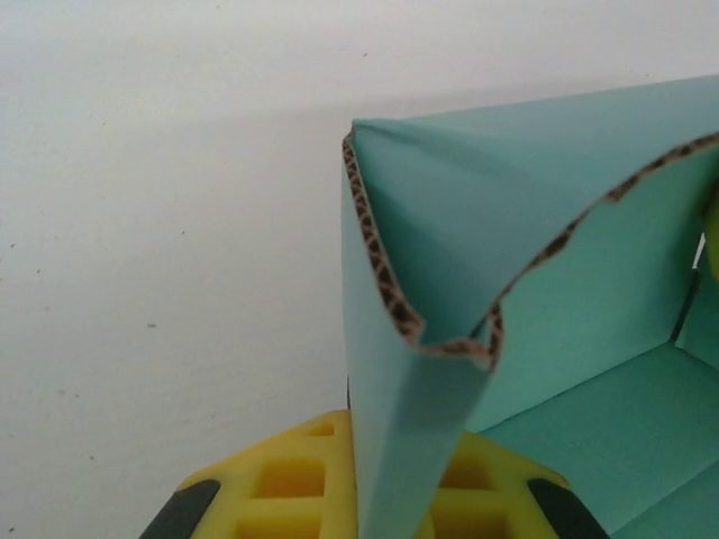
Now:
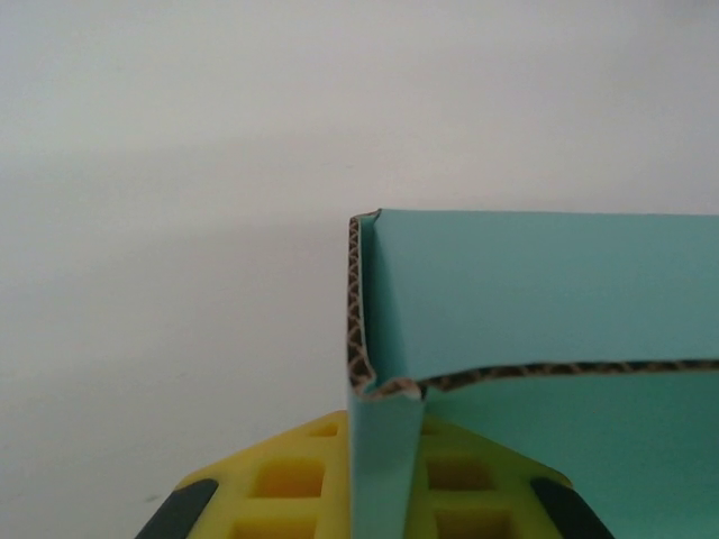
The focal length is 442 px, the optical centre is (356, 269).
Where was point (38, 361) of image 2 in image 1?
[71, 208]
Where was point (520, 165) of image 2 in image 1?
[550, 72]
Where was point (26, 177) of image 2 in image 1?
[62, 45]
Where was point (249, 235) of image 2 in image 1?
[260, 118]
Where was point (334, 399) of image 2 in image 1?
[315, 270]
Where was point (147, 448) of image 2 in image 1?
[154, 288]
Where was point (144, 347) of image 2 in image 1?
[157, 207]
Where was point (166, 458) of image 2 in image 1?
[169, 297]
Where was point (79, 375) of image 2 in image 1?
[103, 224]
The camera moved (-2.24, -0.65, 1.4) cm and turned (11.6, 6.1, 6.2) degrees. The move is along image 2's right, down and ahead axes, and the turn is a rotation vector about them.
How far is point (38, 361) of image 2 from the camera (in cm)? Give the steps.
In image 1: (71, 208)
Lens distortion: small
Corrected for the turn = (71, 208) rotated by (-11.6, -6.1, -6.2) degrees = (-1, 333)
Disparity in x = -1 - 38 = -39 px
Pixels from centre = -1 - 356 = -357 px
Depth = (focal length * move right - pixels from centre * move ahead) / disparity = (442 * (-2.24) - (-357) * 1.4) / (-39) = (-990.08 - (-499.8)) / (-39) = -490.28 / (-39) = 12.6 cm
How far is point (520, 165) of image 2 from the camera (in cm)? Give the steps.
In image 1: (550, 72)
Lens distortion: small
Corrected for the turn = (550, 72) rotated by (-11.6, -6.1, -6.2) degrees = (470, 162)
Disparity in x = 470 - 520 = -50 px
Pixels from centre = 470 - 356 = 114 px
Depth = (focal length * move right - pixels from centre * move ahead) / disparity = (442 * (-2.24) - 114 * 1.4) / (-50) = (-990.08 - 159.6) / (-50) = -1149.68 / (-50) = 23.0 cm
